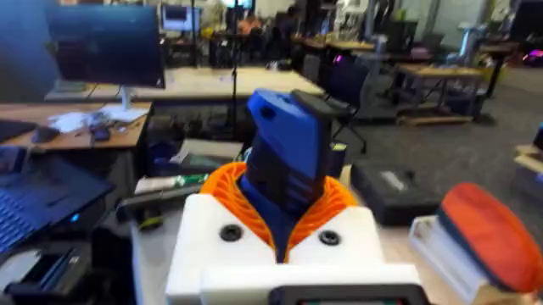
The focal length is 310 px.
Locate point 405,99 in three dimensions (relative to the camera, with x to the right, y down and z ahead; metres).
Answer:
(1.841, -0.689, 4.397)

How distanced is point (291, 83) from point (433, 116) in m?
2.738

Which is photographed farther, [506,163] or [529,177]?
[506,163]

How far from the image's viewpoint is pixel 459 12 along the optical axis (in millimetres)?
4489

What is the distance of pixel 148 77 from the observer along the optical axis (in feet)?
4.367

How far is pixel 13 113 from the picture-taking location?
1.339m

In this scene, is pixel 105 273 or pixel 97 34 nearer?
pixel 105 273

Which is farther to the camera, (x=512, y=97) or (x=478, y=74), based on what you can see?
(x=512, y=97)

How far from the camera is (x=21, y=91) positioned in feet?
6.648

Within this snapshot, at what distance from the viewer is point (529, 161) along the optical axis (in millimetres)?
2612

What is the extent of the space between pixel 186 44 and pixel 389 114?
2618 millimetres

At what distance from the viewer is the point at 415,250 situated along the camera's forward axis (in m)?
0.672

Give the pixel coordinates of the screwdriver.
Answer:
[284,161]

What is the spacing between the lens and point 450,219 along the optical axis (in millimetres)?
645

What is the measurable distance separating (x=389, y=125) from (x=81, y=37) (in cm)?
340.5

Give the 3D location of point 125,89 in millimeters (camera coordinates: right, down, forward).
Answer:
(-699, -276, 1455)

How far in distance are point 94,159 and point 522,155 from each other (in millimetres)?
3208

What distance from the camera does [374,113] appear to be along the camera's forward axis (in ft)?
13.330
